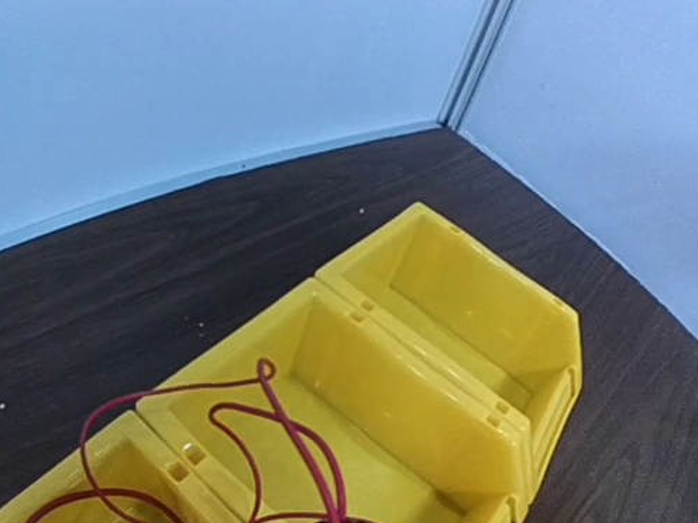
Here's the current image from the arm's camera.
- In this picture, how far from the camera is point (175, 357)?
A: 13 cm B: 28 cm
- B
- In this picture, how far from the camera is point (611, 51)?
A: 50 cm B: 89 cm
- A
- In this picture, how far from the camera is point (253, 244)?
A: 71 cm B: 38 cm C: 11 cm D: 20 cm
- B
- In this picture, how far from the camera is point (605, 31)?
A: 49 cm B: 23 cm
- A
